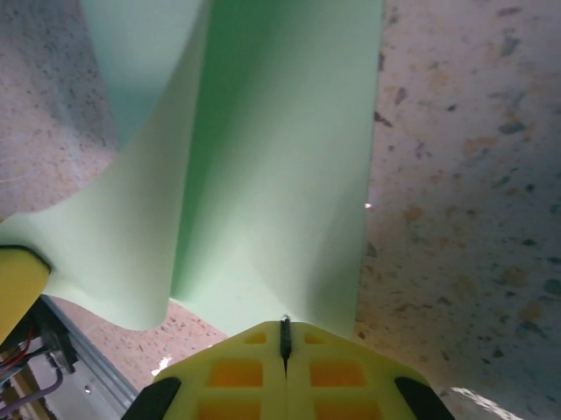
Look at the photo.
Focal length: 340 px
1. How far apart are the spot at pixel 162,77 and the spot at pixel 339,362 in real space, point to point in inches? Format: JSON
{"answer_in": 3.6}
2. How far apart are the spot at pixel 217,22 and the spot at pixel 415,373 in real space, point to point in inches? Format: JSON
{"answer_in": 3.4}
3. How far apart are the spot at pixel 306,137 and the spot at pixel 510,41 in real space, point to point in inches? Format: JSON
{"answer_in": 1.6}
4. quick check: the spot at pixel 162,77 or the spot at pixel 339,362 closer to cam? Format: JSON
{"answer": "spot at pixel 339,362"}
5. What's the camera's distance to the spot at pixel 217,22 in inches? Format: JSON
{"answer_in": 3.2}
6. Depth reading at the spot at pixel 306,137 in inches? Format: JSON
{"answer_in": 3.0}
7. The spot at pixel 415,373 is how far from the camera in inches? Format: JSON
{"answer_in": 2.5}
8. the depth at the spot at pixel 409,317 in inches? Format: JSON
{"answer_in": 3.0}
